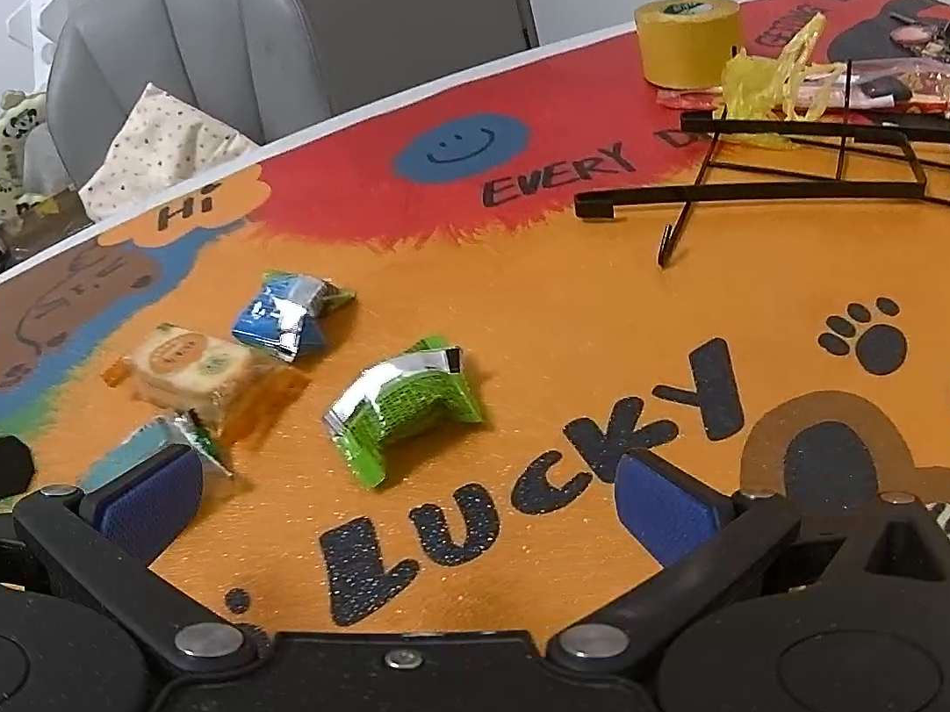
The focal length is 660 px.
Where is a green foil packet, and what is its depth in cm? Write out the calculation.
Location: (403, 402)
Edges: (338, 449), (462, 372)
Size in pixels = √((462 − 338)² + (449 − 372)²) = 146 px
Real size ≈ 5.7 cm
Depth = focal length × real size / size in pixels = 660 × 5.7 / 146 = 25.8 cm
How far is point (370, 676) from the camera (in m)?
0.053
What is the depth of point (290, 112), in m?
0.958
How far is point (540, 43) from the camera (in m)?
1.924
